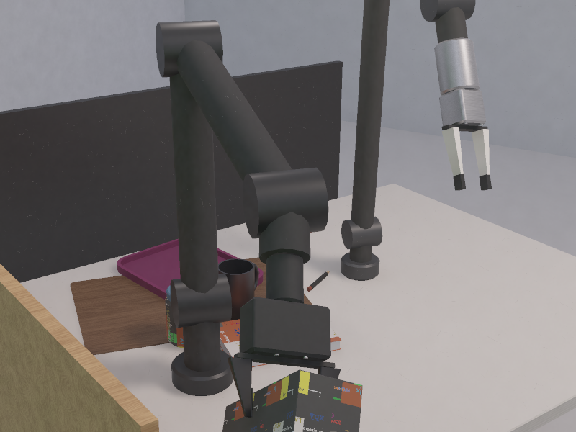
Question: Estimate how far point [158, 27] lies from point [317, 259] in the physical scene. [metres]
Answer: 0.77

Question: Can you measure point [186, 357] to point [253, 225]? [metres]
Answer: 0.46

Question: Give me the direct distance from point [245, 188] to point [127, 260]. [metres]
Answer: 0.86

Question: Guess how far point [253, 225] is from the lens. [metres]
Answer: 1.01

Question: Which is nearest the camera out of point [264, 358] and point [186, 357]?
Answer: point [264, 358]

